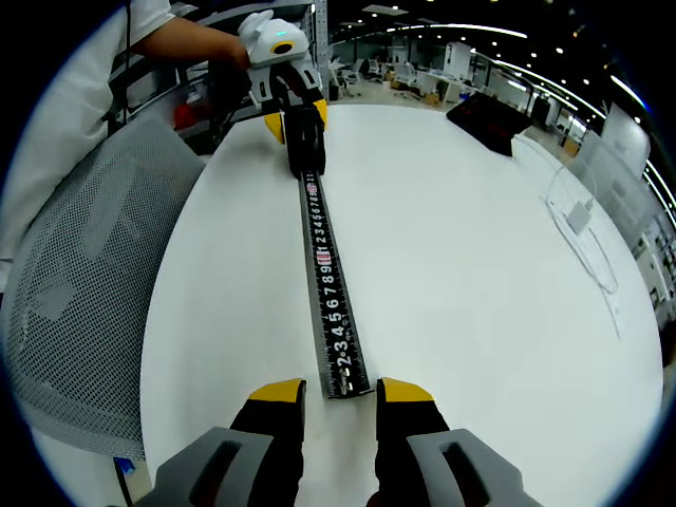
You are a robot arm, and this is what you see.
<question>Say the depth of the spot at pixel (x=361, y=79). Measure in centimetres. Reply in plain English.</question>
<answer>Roughly 360.2cm.</answer>
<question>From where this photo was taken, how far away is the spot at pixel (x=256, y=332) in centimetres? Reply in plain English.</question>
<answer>That's 14.8cm.</answer>
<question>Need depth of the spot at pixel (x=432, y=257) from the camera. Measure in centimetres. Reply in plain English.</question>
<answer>18.7cm or so.</answer>
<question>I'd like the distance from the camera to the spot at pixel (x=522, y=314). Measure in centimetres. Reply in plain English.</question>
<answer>15.3cm from the camera.</answer>
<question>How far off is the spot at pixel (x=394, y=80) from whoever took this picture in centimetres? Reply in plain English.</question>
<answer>Depth: 328.9cm.</answer>
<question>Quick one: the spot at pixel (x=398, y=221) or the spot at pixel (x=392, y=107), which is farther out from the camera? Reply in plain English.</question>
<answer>The spot at pixel (x=392, y=107), by depth.</answer>
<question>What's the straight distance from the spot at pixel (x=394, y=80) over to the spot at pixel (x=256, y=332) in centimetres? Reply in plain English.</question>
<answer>~515.3cm</answer>
